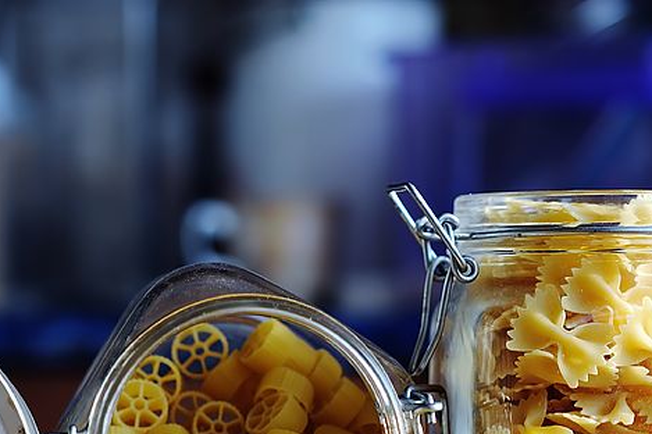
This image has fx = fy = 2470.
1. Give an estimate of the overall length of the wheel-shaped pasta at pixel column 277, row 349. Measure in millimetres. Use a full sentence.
From one end to the other, the wheel-shaped pasta at pixel column 277, row 349 is roughly 24 millimetres.
